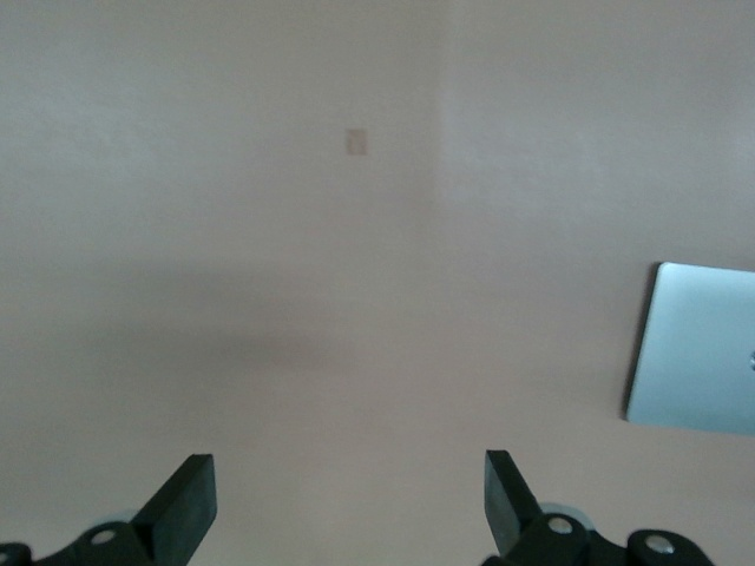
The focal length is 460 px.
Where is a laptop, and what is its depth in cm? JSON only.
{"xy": [696, 356], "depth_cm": 57.2}
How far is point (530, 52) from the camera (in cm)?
51.6
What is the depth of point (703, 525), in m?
0.619
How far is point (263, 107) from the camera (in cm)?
52.6
